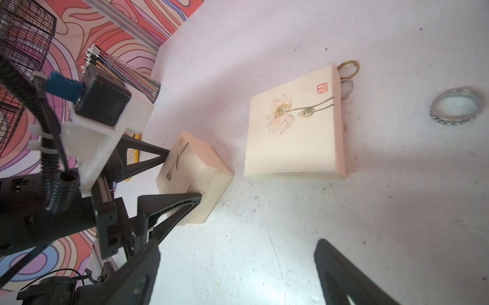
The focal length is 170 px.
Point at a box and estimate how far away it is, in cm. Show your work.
Position in the image: (294, 145)
Opposite edges: (295, 79), (295, 176)
Size in the image = 176 - 79 = 97 px
Real size ~ 9.1 cm
Distance from the camera = focal length * real size / size in the image = 170 * 9.1 / 97 = 15.9 cm
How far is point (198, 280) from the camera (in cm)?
22.9
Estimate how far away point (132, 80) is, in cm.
51.0
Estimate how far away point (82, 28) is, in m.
0.581
